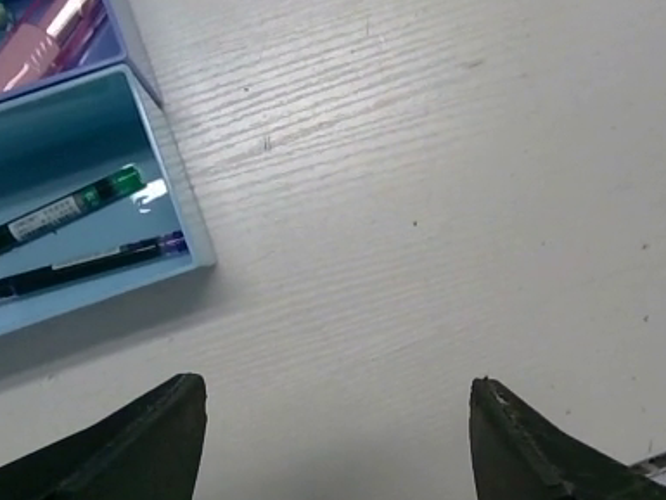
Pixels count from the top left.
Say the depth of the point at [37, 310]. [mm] About 303 millimetres.
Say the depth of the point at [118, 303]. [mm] About 309 millimetres.
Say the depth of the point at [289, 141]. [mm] About 317 millimetres.
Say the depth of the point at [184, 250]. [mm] About 302 millimetres.
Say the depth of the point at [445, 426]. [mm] About 317 millimetres.
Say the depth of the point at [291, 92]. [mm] About 317 millimetres.
